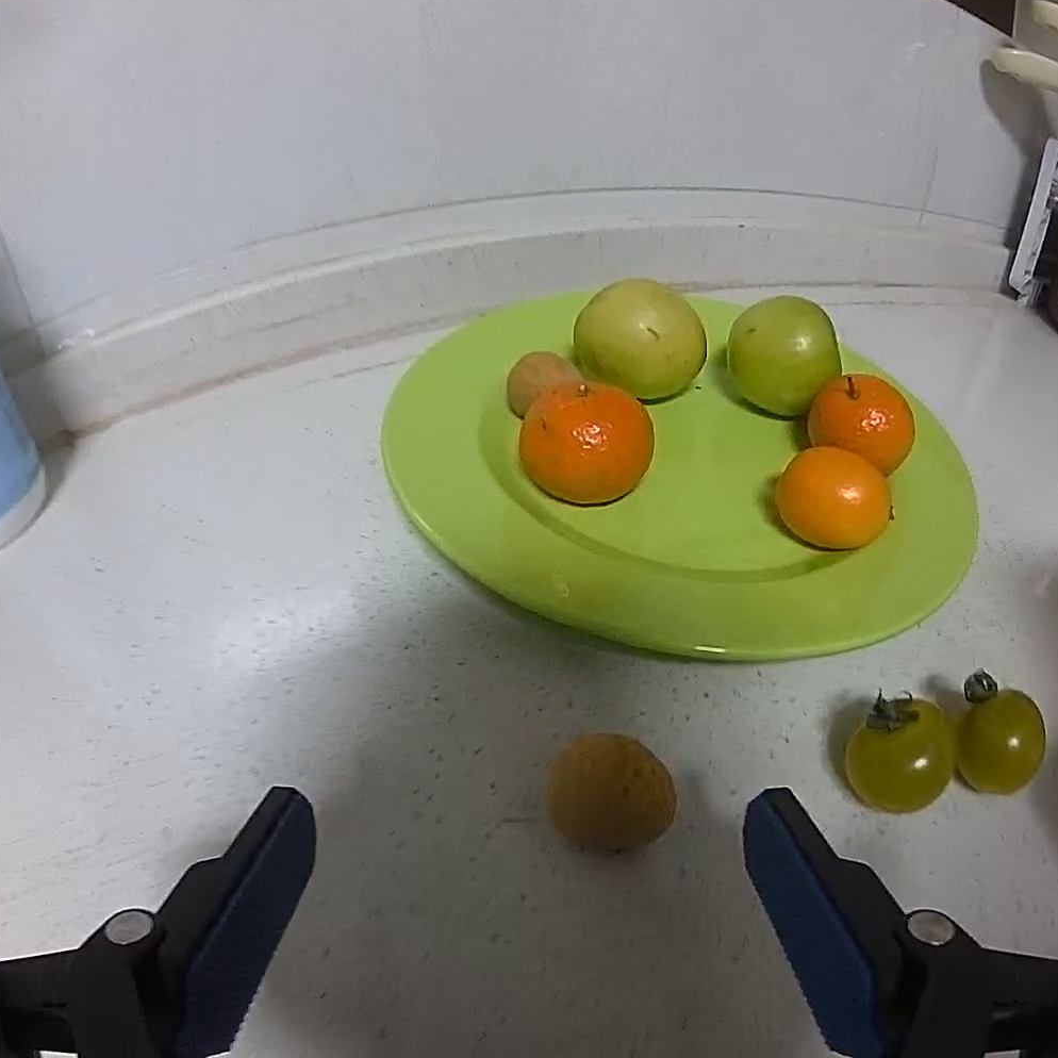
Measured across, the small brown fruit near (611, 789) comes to 2.8 cm.
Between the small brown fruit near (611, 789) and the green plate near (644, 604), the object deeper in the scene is the green plate.
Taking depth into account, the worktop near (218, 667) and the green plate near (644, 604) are 12.4 cm apart.
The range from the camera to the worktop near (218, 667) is 17.8 cm.
